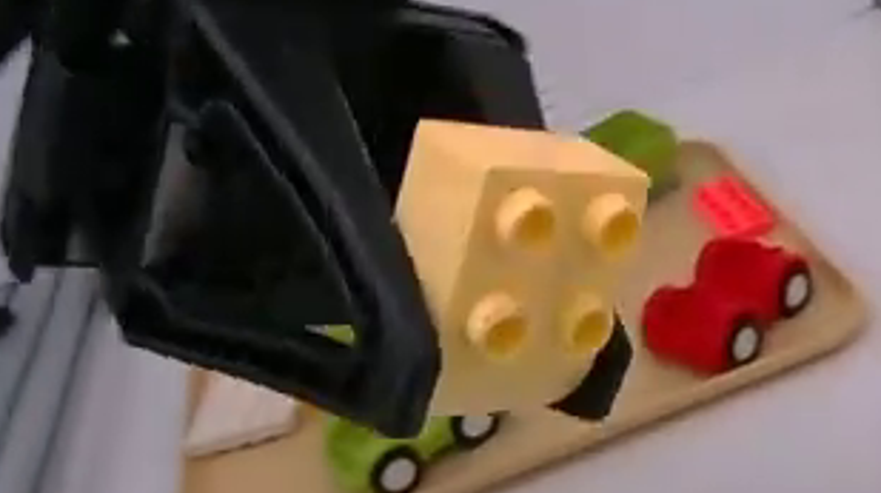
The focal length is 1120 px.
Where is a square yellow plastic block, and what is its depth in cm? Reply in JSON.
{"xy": [520, 272], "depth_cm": 16.3}
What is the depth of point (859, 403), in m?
0.533
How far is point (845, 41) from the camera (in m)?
0.903
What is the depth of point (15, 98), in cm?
82.6
